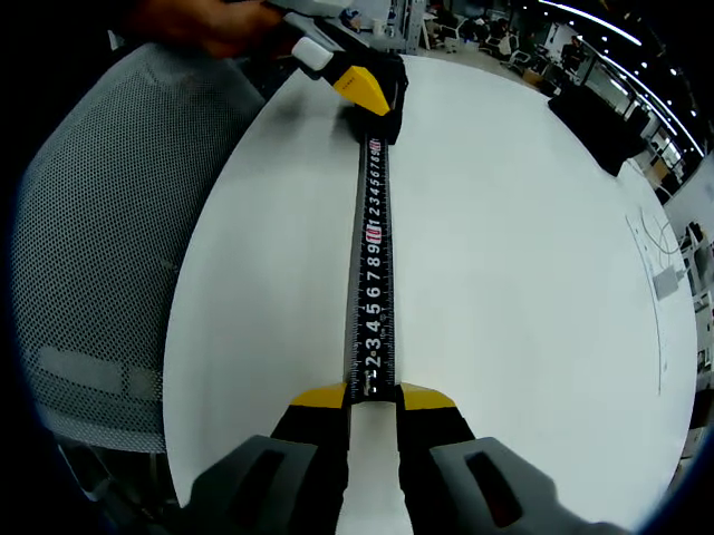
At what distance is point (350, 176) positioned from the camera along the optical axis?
0.619 feet

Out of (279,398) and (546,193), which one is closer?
(279,398)

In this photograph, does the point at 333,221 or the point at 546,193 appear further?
the point at 546,193

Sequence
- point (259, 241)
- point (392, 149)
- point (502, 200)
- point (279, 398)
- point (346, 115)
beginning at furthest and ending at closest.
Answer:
point (346, 115)
point (392, 149)
point (502, 200)
point (259, 241)
point (279, 398)

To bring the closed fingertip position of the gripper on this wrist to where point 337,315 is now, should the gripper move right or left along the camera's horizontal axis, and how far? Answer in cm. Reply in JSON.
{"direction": "left", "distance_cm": 2.1}

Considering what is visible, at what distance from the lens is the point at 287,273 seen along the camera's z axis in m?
0.15

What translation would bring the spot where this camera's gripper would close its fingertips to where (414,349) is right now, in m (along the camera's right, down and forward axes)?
(0.025, -0.016, 0.010)

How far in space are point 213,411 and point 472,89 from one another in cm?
54.0

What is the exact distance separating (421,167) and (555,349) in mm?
192

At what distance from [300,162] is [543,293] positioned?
239 millimetres

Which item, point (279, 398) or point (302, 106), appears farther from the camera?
point (302, 106)

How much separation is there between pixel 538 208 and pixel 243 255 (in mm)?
268

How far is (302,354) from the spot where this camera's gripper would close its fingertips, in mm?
44

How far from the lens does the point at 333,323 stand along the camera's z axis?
0.463 feet

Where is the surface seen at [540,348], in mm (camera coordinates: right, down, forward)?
(128, 55, 133)

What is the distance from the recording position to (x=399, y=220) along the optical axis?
171 millimetres

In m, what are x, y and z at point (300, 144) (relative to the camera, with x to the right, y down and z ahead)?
(-0.066, -0.131, 0.208)

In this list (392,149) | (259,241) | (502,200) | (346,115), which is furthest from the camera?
(346,115)

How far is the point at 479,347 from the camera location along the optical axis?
13.6 cm

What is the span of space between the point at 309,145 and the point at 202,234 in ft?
0.43

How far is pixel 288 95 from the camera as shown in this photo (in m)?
0.26

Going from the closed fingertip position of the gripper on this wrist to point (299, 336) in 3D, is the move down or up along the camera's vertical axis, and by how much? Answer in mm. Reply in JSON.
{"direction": "up", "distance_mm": 24}

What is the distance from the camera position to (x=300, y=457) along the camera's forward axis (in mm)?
50

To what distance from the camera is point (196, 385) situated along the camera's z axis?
120mm

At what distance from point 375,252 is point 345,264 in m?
0.02

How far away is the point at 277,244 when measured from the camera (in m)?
0.16

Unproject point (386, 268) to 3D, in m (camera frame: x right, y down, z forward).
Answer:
(0.013, -0.003, 0.145)
